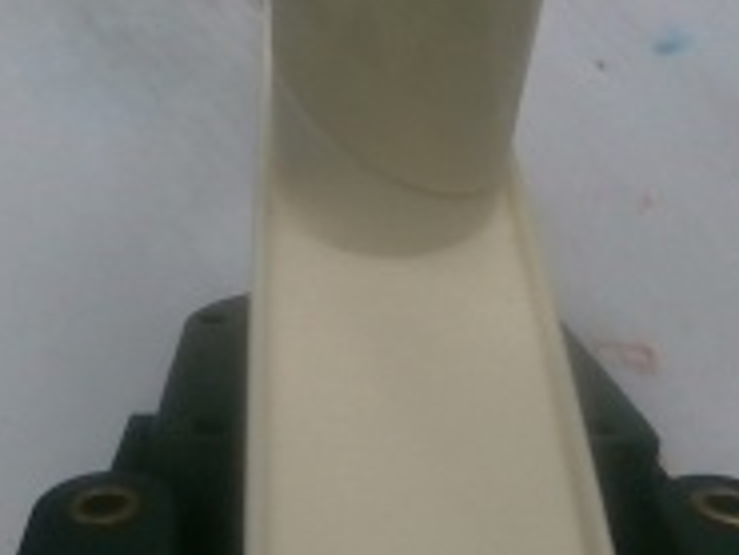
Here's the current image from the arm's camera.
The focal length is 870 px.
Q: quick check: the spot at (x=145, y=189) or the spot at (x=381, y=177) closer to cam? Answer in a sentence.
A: Of the spot at (x=145, y=189) and the spot at (x=381, y=177), the camera is closer to the spot at (x=381, y=177).
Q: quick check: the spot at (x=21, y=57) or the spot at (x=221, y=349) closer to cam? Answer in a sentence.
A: Of the spot at (x=21, y=57) and the spot at (x=221, y=349), the camera is closer to the spot at (x=221, y=349).
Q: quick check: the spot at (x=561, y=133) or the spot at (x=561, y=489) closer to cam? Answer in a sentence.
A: Of the spot at (x=561, y=133) and the spot at (x=561, y=489), the camera is closer to the spot at (x=561, y=489).
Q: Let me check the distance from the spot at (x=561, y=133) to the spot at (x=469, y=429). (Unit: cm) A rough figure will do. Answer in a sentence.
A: The estimated distance from the spot at (x=469, y=429) to the spot at (x=561, y=133) is 17 cm.
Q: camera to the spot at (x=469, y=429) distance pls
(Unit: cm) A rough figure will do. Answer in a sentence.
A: Seen from the camera, the spot at (x=469, y=429) lies at a depth of 8 cm.
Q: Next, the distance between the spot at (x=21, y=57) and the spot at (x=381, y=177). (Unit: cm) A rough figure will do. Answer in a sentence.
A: The spot at (x=21, y=57) and the spot at (x=381, y=177) sit about 19 cm from each other.
